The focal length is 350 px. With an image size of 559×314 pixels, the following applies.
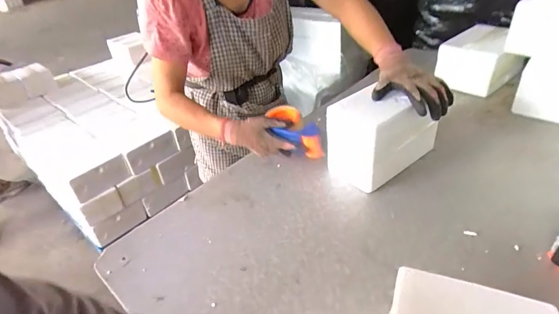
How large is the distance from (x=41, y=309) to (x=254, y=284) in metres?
0.351

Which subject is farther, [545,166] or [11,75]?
[11,75]

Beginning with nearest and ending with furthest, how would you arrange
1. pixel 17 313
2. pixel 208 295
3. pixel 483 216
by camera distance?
pixel 17 313, pixel 208 295, pixel 483 216

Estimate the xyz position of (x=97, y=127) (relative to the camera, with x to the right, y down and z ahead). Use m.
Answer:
(-0.815, -0.132, 1.540)

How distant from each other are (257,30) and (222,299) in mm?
603

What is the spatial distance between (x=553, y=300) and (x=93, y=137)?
5.396ft

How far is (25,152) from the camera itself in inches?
68.39

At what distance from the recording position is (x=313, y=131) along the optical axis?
716 millimetres

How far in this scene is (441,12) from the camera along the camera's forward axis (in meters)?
1.789

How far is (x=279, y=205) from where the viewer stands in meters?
0.678

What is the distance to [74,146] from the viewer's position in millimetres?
1588

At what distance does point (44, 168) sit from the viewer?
1730 mm

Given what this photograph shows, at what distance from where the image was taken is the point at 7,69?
1726 millimetres

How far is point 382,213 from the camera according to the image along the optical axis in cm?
63.7

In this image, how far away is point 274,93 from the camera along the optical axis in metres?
1.018

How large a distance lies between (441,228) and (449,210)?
0.143ft

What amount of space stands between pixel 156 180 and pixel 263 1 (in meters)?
1.002

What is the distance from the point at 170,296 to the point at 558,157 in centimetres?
79.5

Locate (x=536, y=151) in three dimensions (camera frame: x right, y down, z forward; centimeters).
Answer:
(54.3, -1.1, 73.7)

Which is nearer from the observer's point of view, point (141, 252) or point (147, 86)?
point (141, 252)

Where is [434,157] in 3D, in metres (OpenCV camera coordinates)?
(0.337, 0.001, 0.753)

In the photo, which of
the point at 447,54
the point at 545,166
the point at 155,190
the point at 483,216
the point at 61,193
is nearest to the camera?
the point at 483,216

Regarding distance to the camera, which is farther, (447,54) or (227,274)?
(447,54)
